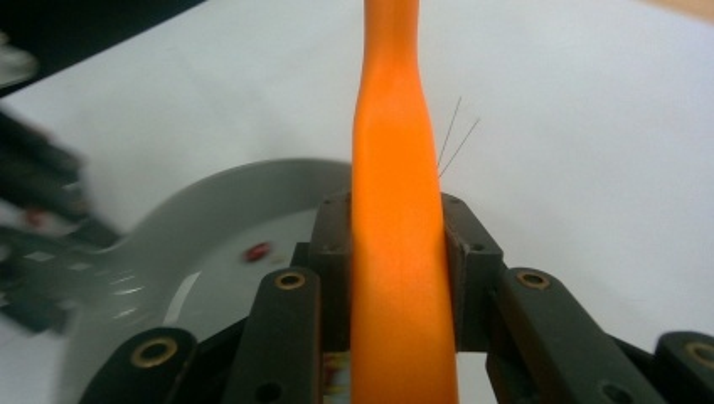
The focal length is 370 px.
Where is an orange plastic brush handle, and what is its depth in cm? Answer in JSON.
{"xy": [403, 324], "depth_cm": 7.6}
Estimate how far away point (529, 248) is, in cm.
18.6
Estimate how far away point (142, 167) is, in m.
0.26
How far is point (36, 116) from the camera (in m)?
0.30
